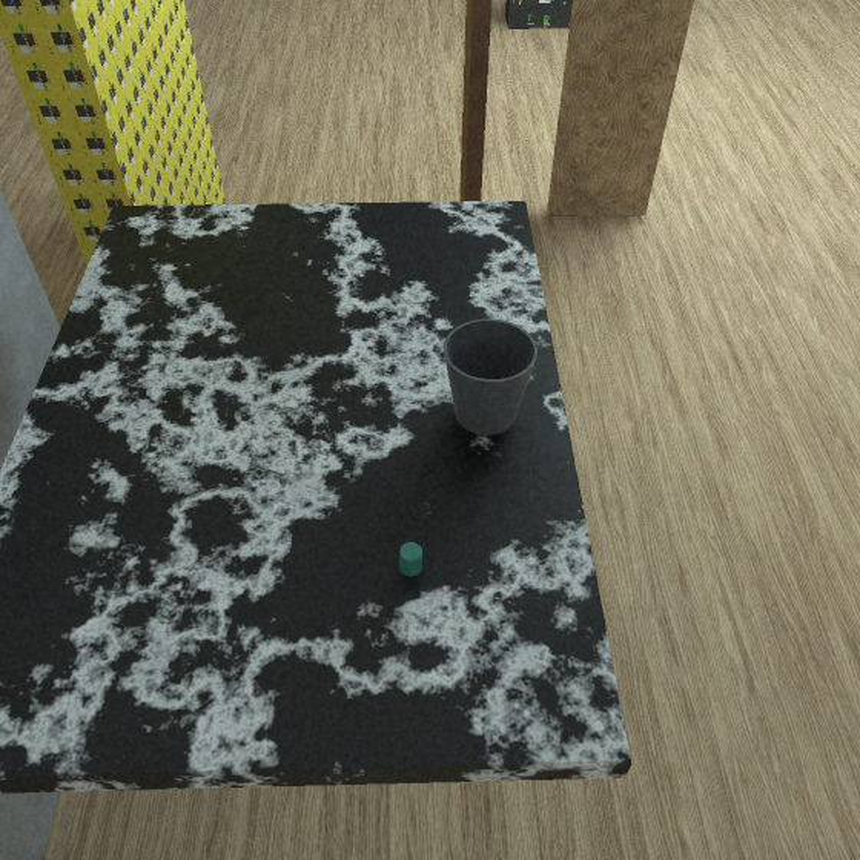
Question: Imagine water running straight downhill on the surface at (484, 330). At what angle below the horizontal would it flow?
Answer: 81 deg

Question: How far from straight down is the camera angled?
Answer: 42 deg

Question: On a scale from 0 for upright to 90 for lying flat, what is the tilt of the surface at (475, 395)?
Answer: 9 deg

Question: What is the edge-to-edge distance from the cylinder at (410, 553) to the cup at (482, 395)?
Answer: 145mm

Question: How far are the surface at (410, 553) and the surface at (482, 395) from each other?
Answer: 158mm

